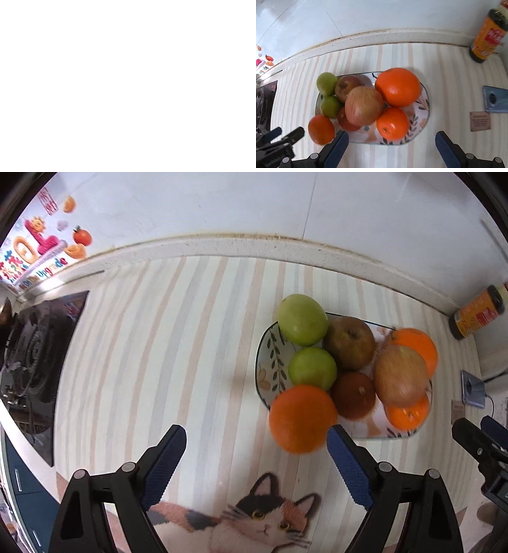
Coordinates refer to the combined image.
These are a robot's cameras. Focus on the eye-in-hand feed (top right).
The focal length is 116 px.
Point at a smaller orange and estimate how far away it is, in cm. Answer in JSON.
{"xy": [392, 123], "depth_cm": 18.6}
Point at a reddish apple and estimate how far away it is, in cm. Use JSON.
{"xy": [364, 106], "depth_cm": 16.6}
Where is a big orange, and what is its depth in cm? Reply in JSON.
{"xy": [398, 86], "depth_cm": 18.6}
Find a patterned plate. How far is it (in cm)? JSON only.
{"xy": [425, 104], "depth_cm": 22.5}
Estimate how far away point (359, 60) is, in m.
0.304
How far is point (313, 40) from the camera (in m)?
0.275
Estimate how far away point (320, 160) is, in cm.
6.2
